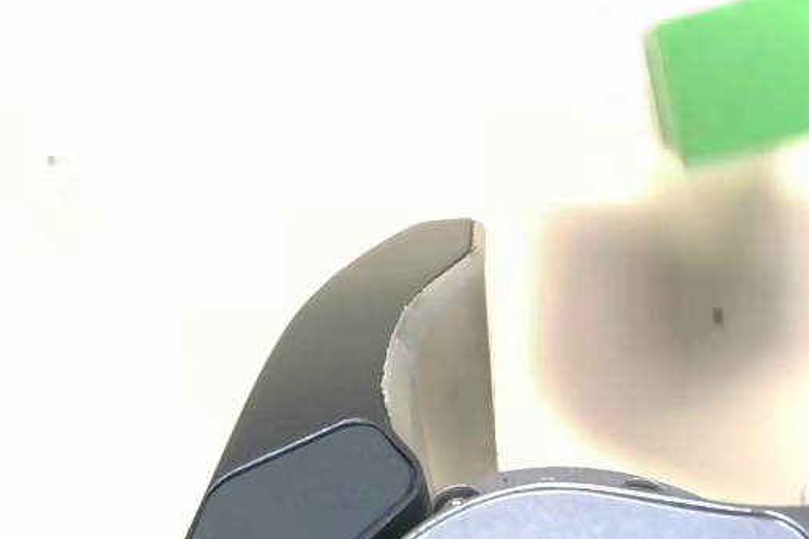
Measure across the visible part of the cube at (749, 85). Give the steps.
Actual size ≈ 3.8 cm
Edge pixels: (727, 4), (766, 147)
Size in the image = √((766 - 727)² + (147 - 4)²) = 148 px
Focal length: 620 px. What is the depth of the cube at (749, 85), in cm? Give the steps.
Depth = focal length × actual size / size in the image = 620 × 3.8 / 148 = 15.9 cm
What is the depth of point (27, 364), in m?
0.283
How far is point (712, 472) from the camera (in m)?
0.250
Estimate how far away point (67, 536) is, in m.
0.320
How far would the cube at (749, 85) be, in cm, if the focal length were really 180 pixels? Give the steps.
Depth = focal length × actual size / size in the image = 180 × 3.8 / 148 = 4.6 cm
